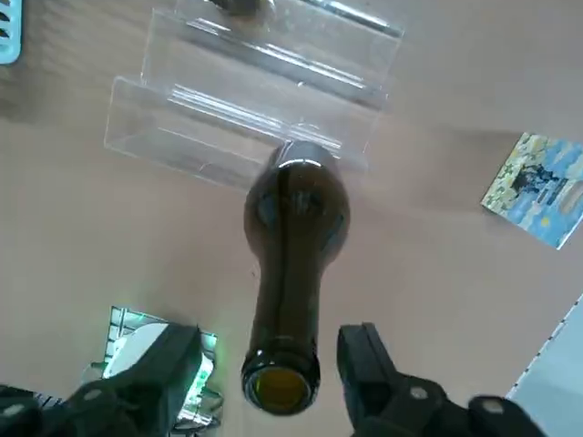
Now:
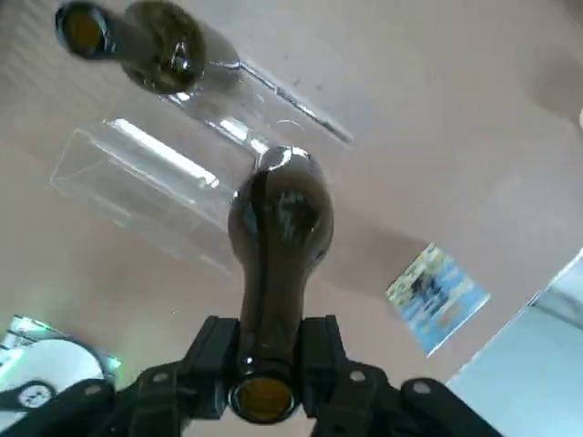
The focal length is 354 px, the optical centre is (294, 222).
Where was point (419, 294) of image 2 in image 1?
[525, 190]
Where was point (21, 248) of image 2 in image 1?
[100, 240]
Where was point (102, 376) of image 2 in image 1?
[202, 354]
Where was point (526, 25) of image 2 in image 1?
out of view
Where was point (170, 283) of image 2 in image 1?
[245, 245]
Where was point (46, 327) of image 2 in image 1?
[142, 314]
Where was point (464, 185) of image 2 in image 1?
[553, 48]
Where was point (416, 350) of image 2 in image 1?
[532, 265]
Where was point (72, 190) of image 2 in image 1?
[130, 170]
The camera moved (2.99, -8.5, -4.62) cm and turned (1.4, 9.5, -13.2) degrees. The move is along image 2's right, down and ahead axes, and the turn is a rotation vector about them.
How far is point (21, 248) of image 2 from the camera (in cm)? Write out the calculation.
Match in image 1: (100, 240)
Lens distortion: small
With the camera's turn undone = (100, 240) rotated by (-1.4, -9.5, 13.2) degrees = (16, 194)
Shift in y = 194 - 248 = -54 px
Pixels from centre = 194 - 222 = -28 px
Depth = (focal length * move down - pixels from centre * move ahead) / shift = (354 * (-8.5) - (-28) * (-4.62)) / (-54) = (-3009 - 129.36) / (-54) = -3138.36 / (-54) = 58.1 cm
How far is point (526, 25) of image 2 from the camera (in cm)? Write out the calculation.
Match in image 1: out of view, so can't triangulate
Depth by eye ~ 49.9 cm
